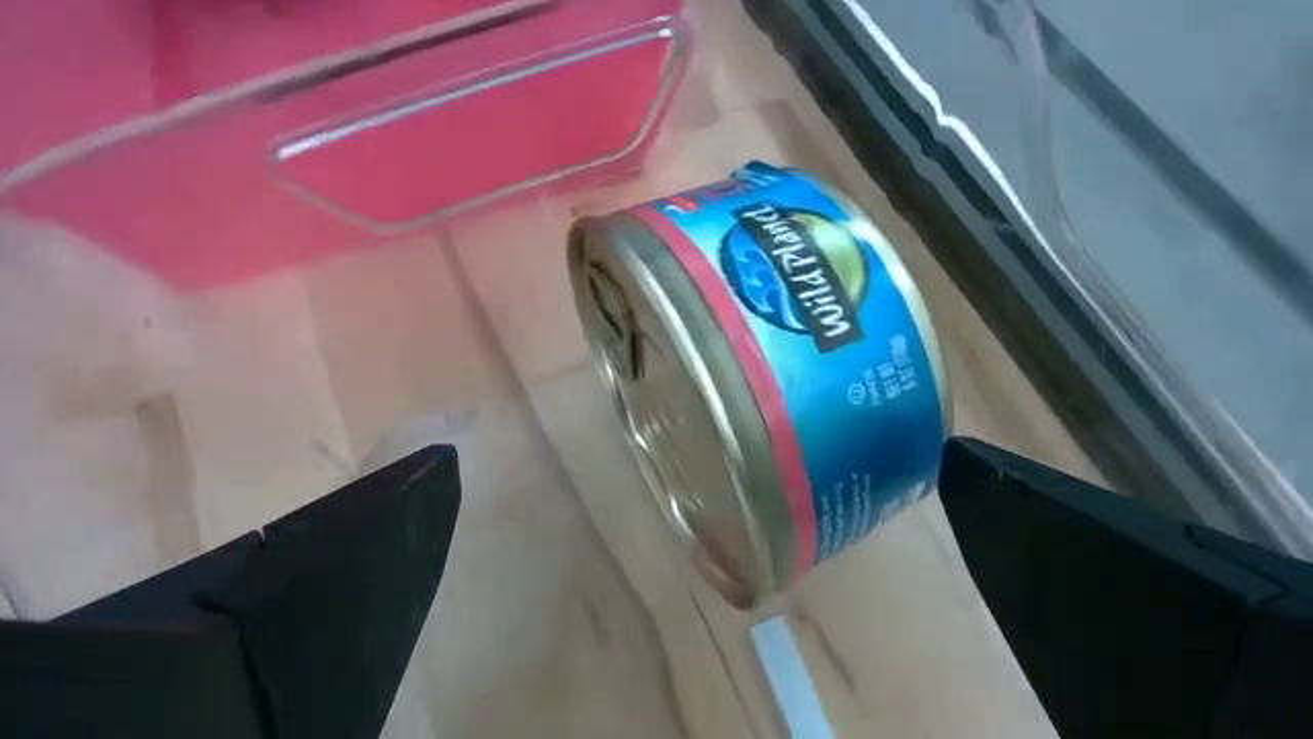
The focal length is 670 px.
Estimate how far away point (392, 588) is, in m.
0.084
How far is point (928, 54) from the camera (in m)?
0.237
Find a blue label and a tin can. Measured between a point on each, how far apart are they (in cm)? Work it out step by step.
Blue label: pixel (805, 274), depth ≈ 10.5 cm
Tin can: pixel (753, 315), depth ≈ 10.2 cm
Difference in the image plane ≈ 1.1 cm
Depth difference = 10.5 - 10.2 = 0.3 cm
Distance = sqrt(difference in the image plane^2 + depth difference^2) = sqrt(1.1^2 + 0.3^2) = 1.1 cm
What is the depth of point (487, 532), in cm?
17.7
